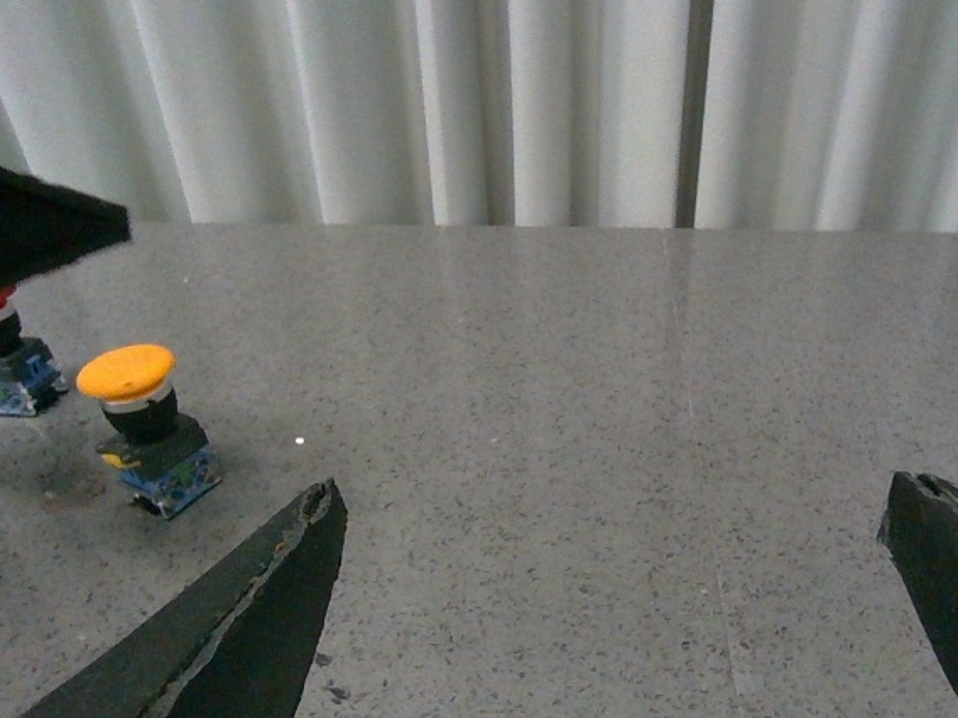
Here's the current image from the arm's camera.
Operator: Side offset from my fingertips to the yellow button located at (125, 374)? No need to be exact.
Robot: Left by 19cm
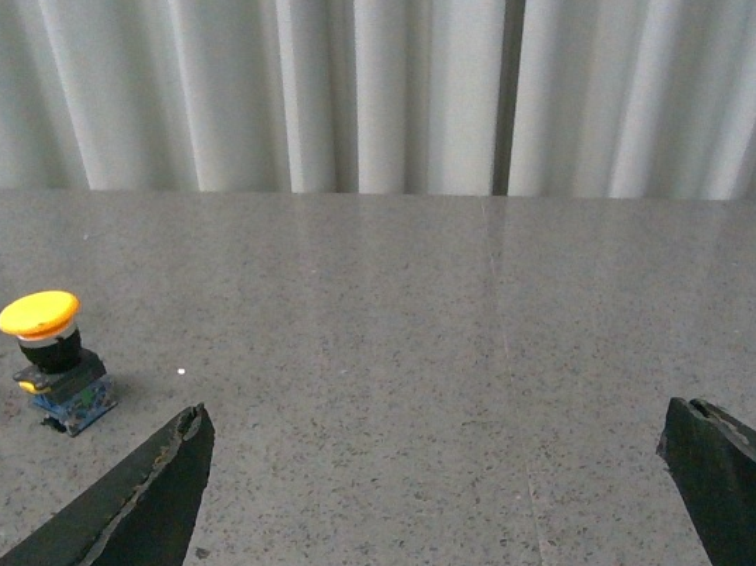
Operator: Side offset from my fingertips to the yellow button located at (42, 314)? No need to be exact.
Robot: Left by 19cm
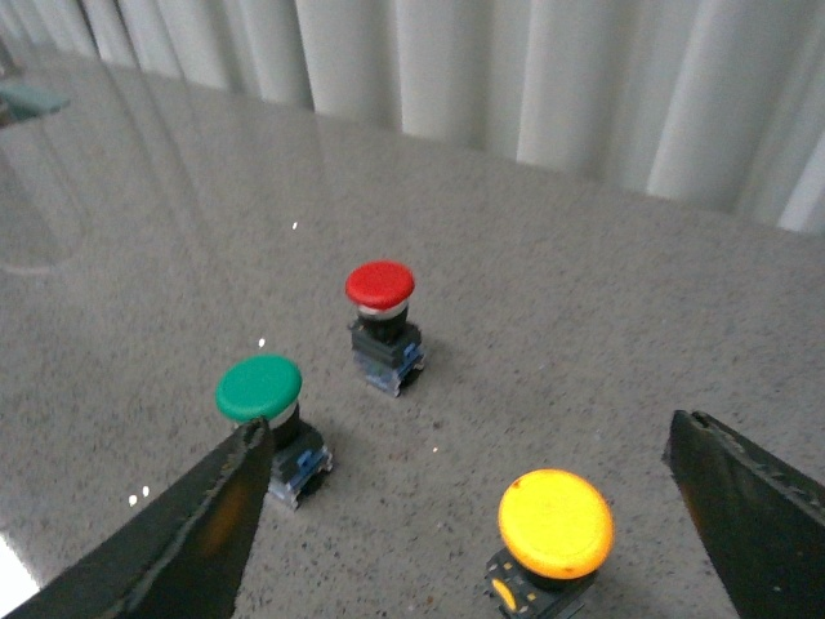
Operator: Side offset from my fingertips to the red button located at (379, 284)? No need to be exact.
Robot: Left by 3cm
